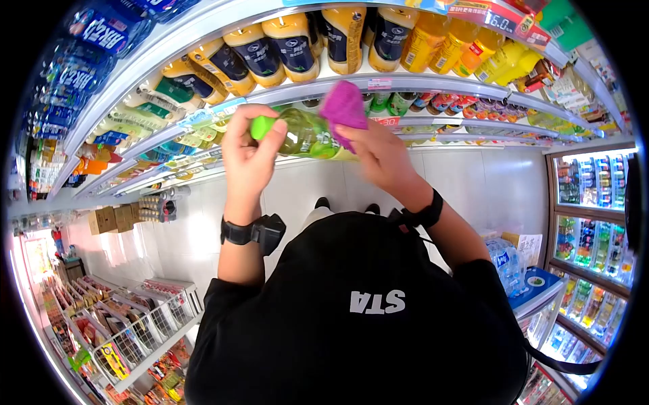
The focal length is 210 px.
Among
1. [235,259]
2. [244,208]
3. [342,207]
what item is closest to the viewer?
[244,208]

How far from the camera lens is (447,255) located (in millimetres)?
345

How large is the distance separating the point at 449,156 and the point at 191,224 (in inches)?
82.19

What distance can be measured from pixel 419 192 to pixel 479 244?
0.571ft

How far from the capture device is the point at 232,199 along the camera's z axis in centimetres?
25.8

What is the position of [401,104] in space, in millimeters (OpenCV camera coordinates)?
(210, -276, 500)

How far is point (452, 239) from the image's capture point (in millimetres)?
326

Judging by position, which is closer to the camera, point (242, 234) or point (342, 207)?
point (242, 234)

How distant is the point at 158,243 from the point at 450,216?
2.224 m

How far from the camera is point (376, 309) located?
18.2 centimetres

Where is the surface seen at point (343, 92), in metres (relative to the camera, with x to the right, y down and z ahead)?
(0.023, -0.140, 0.234)

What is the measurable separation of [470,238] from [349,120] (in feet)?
0.976

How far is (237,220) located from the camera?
0.272 m

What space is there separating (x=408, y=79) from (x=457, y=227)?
12.57 inches

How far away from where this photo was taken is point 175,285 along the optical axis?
1.334 metres

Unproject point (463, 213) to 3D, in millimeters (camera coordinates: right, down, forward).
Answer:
(1031, 68, 1296)

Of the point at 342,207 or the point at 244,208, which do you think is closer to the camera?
the point at 244,208

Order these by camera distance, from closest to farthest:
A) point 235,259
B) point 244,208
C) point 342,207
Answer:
point 244,208 < point 235,259 < point 342,207

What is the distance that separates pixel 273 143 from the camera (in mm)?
210

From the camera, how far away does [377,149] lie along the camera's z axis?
0.855ft

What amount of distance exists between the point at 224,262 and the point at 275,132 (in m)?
0.246

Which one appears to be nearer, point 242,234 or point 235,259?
point 242,234

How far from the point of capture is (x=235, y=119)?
19.4 cm
